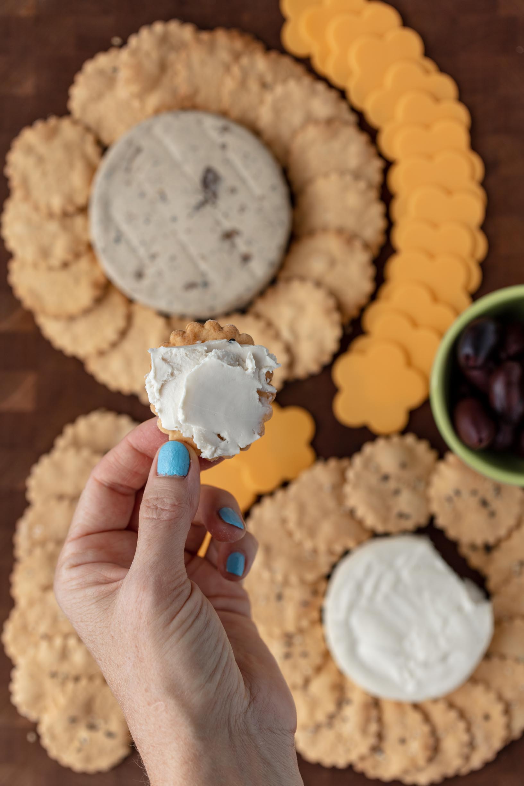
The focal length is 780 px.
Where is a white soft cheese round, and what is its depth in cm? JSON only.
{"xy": [190, 214], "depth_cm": 39.7}
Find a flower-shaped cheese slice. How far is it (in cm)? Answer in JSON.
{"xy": [405, 86], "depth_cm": 40.7}
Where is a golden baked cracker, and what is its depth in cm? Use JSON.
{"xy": [391, 483], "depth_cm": 40.5}
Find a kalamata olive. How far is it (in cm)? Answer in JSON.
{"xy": [477, 342], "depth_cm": 35.6}
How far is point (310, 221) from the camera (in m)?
0.411
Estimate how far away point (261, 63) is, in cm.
40.8
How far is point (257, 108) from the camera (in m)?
0.410
